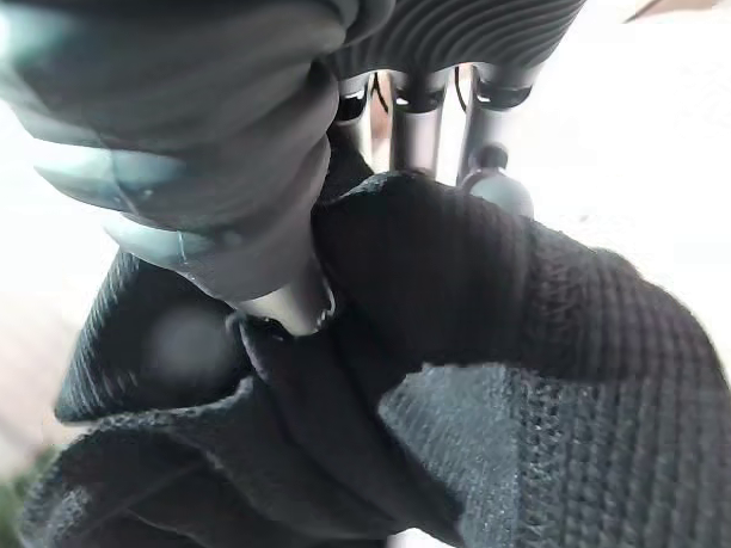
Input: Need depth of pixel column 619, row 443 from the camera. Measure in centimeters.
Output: 6.1 centimeters.
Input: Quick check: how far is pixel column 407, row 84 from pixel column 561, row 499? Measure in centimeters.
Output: Straight line: 9.6 centimeters.
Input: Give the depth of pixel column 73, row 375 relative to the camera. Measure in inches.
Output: It's roughly 3.1 inches from the lens.
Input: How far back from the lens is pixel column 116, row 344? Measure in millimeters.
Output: Roughly 80 millimeters.
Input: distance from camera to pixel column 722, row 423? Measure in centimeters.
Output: Estimated at 6.1 centimeters.
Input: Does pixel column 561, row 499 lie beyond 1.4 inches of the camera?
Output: Yep
